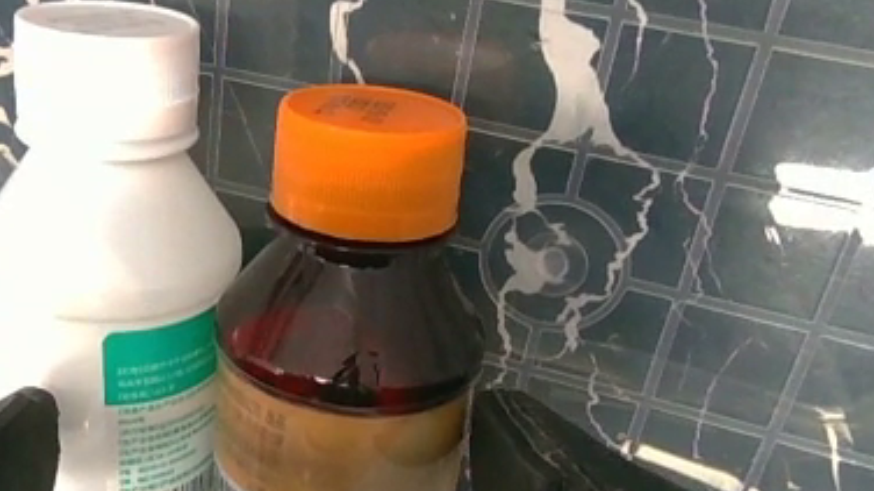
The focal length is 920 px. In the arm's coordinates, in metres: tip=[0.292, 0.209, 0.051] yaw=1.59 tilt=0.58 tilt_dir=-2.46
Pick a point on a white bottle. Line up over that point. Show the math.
White bottle: at (108, 245)
Spot straight below the gripper: (263, 404)
Offset right in the picture ≈ -0.024 m
Offset up in the picture ≈ 0.025 m
Picture right, in the arm's axes = (cos(yaw), sin(yaw)) = (cos(1.59), sin(1.59)) = (-0.019, 1.000)
Picture up, in the arm's axes = (-sin(yaw), cos(yaw)) = (-1.000, -0.019)
Move = offset right × picture right + offset up × picture up = -0.024 × (-0.019, 1.000) + 0.025 × (-1.000, -0.019) = (-0.025, -0.024) m
New position = tip + move = (0.292, 0.209) + (-0.025, -0.024) = (0.267, 0.185) m
Distance to move = √((-0.025)² + (-0.024)²) = 0.035 m
Already lined up (within 0.02 m)? 0.035 ≥ 0.02, so no
